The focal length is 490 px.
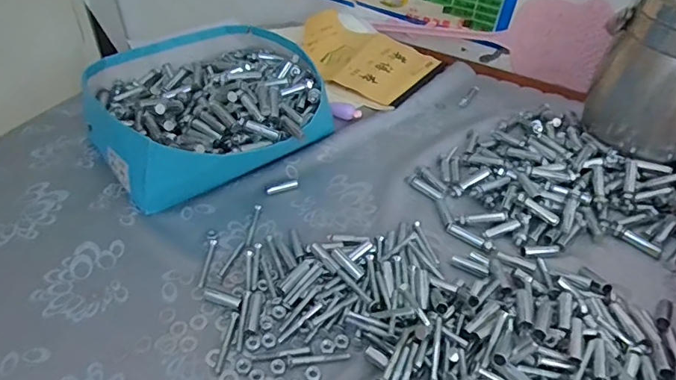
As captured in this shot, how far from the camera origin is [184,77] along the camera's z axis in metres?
0.637

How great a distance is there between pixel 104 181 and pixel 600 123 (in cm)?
62.9

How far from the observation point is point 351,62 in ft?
2.665

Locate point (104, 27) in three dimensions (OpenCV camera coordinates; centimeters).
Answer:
(-65.4, -45.7, 134.8)

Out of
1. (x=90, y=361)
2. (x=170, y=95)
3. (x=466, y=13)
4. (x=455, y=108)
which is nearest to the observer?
(x=90, y=361)

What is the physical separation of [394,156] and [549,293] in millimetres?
260

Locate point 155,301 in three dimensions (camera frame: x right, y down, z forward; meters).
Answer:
(-0.175, 0.107, 0.467)

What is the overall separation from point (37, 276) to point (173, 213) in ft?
0.490

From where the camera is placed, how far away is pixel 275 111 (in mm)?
561

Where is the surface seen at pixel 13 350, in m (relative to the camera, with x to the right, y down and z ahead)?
(-0.286, 0.142, 0.423)

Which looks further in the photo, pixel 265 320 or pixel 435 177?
pixel 435 177

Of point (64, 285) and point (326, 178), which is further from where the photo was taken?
point (326, 178)

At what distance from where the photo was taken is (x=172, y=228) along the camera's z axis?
0.544m

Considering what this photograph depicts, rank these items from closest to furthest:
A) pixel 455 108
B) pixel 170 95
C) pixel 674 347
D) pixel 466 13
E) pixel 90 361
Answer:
pixel 90 361
pixel 674 347
pixel 170 95
pixel 455 108
pixel 466 13

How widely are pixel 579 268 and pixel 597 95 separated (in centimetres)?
24.9

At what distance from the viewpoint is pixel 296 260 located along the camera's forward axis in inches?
20.10

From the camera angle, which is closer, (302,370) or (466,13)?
(302,370)

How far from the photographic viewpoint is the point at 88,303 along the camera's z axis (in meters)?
0.465

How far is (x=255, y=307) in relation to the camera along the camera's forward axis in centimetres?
46.2

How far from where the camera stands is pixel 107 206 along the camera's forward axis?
1.873 feet

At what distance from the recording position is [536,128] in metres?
0.676

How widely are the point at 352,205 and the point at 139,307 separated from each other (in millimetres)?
258

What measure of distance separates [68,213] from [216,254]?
0.188 m
